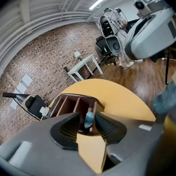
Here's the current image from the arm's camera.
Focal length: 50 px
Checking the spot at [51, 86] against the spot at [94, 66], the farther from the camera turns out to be the spot at [94, 66].
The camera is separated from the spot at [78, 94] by 0.17 m.
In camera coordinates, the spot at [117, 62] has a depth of 1.75 m.
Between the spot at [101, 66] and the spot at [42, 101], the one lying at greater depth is the spot at [101, 66].
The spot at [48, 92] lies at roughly 1.35 m from the camera.
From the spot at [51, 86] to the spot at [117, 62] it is 2.49 m.
